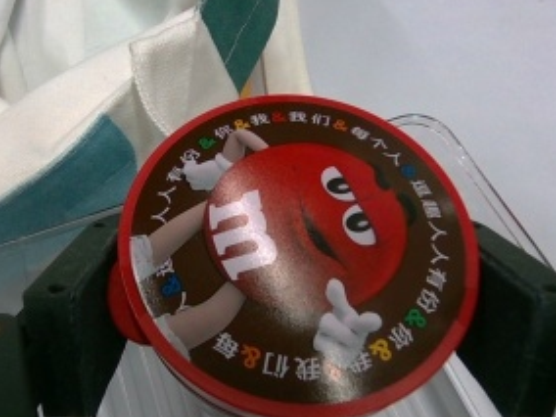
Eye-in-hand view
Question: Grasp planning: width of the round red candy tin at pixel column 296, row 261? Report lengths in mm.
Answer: 64 mm.

